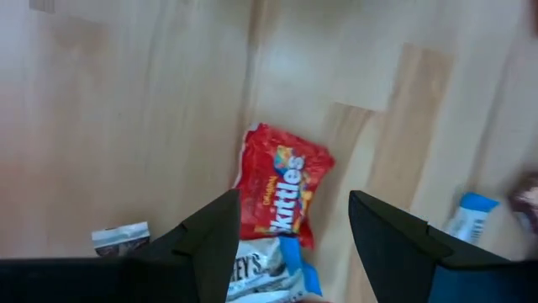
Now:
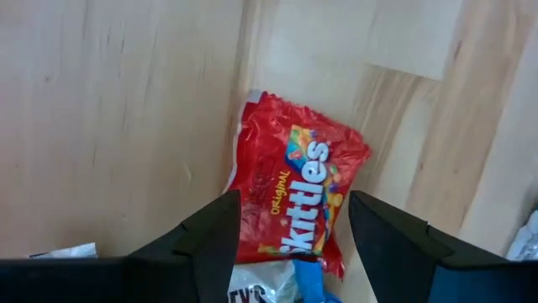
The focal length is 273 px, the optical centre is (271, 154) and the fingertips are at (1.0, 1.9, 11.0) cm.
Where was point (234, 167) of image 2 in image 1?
[240, 172]
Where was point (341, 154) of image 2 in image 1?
[312, 164]
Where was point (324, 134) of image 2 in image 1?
[300, 151]
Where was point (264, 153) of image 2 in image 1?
[259, 164]
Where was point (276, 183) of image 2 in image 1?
[267, 183]
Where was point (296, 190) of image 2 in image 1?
[280, 188]
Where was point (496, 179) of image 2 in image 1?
[430, 183]
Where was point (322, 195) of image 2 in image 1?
[298, 192]
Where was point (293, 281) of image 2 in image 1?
[279, 250]
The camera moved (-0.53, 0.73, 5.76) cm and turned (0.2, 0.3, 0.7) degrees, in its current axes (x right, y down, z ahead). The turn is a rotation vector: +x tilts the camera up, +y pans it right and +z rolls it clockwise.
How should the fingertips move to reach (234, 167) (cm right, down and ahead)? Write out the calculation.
Same point in image 1: (240, 172)
Lens distortion: small
Corrected for the turn = (240, 172) rotated by (-0.2, -0.3, -0.7) degrees = (239, 173)
Shift in y = 173 - 167 = 6 px, too small to triangulate
Estimated depth ≈ 11.7 cm
Right of the camera = (x - centre x) * depth / focal length = (234 - 271) * 11.7 / 273 = -1.6 cm
Down from the camera = (y - centre y) * depth / focal length = (167 - 154) * 11.7 / 273 = 0.6 cm
From the fingertips = (right, down, depth) - fingertips = (-1.6, 0.6, 11.7) - (1.0, 1.9, 11.0) = (-2.6, -1.3, 0.7) cm
Is that point where the fingertips would close? maybe
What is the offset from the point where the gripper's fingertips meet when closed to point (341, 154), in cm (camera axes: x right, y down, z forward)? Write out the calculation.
Same point in image 1: (312, 164)
Lens distortion: small
Corrected for the turn = (312, 164) rotated by (-0.2, -0.3, -0.7) degrees = (311, 164)
Shift in x = 311 - 341 = -30 px
Pixels from centre = 311 - 271 = 40 px
Depth = (focal length * move right - pixels from centre * move ahead) / shift = (273 * (-0.53) - 40 * 5.76) / (-30) = (-144.69 - 230.4) / (-30) = -375.09 / (-30) = 12.5 cm
Right of the camera = (x - centre x) * depth / focal length = (341 - 271) * 12.5 / 273 = 3.2 cm
Down from the camera = (y - centre y) * depth / focal length = (154 - 154) * 12.5 / 273 = 0.0 cm
From the fingertips = (right, down, depth) - fingertips = (3.2, 0.0, 12.5) - (1.0, 1.9, 11.0) = (2.2, -1.9, 1.5) cm
Is that point where the fingertips would close? no
